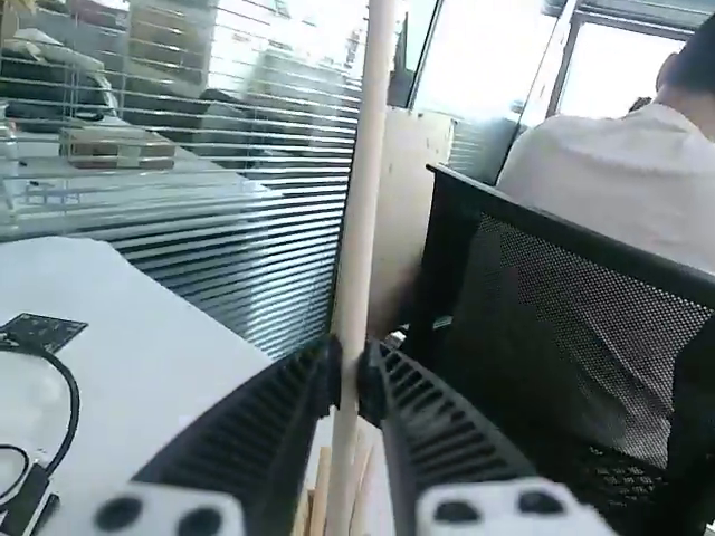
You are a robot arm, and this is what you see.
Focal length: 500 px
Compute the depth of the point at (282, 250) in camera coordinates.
About 1.120 m
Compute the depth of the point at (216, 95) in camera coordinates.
About 0.872 m
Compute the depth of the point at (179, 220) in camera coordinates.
About 0.880 m
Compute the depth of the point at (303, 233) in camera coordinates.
About 1.160 m
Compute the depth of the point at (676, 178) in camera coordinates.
About 0.653 m
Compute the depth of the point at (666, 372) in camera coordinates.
About 0.605 m
